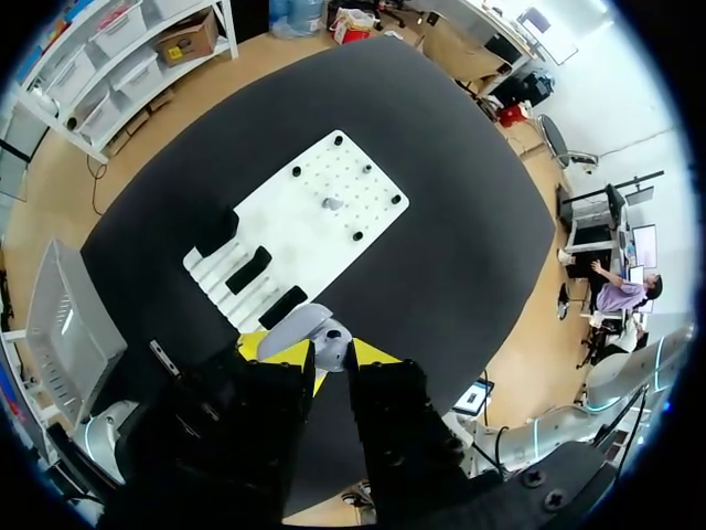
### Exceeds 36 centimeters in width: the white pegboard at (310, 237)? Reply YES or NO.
NO

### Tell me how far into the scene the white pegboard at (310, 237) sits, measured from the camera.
It's 11.8 inches away.

